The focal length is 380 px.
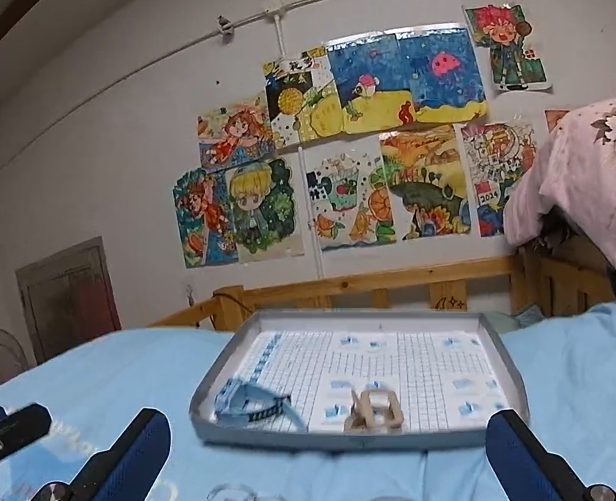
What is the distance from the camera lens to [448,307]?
1142 mm

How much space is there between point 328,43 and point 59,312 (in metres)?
1.89

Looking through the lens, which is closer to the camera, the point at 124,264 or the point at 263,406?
the point at 263,406

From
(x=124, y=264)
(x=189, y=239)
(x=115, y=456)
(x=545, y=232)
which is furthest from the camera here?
(x=124, y=264)

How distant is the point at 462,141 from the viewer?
113.7cm

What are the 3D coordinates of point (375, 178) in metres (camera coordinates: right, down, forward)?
(0.223, -0.243, 1.231)

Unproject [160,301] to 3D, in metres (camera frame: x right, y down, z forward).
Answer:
(-0.637, 0.203, 1.531)

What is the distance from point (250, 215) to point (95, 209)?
846mm

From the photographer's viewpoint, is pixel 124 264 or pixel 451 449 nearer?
pixel 451 449

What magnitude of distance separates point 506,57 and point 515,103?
0.18m

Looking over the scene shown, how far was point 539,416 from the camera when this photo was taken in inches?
11.78

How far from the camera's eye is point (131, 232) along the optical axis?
1544 millimetres

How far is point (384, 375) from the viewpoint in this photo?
0.43 meters

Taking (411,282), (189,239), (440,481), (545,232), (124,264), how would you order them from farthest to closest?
(124,264) > (189,239) > (411,282) > (545,232) > (440,481)

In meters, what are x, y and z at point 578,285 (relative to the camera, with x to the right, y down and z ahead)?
(0.637, 0.060, 0.720)

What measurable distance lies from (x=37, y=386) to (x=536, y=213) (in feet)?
3.51

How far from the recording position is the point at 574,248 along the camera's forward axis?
75.8 centimetres

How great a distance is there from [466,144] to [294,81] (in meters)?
0.64

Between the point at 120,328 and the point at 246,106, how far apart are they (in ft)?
3.80

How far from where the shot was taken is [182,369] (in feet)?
1.53

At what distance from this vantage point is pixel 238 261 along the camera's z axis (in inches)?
55.12

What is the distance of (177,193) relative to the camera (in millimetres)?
1455

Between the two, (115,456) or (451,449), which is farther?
(451,449)
